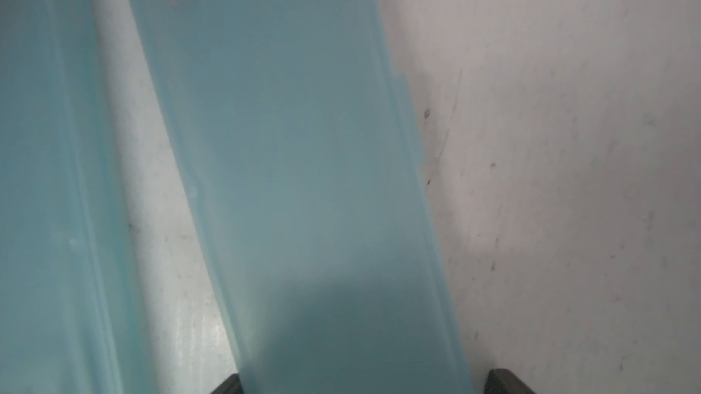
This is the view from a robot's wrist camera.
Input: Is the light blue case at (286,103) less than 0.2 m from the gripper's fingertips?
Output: yes
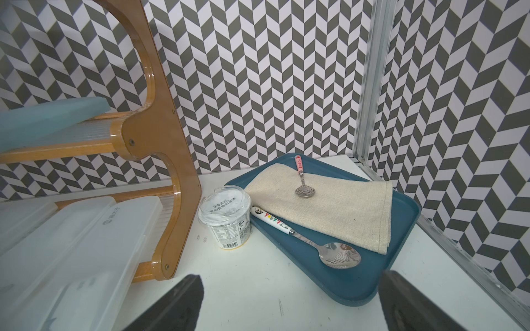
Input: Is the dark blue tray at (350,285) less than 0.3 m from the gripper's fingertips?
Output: yes
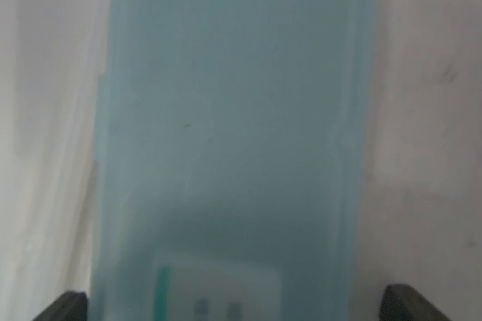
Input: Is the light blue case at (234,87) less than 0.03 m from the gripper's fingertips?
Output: no
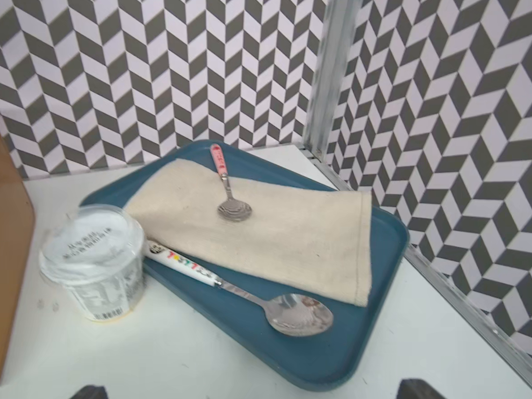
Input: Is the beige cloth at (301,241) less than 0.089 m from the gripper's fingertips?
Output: no
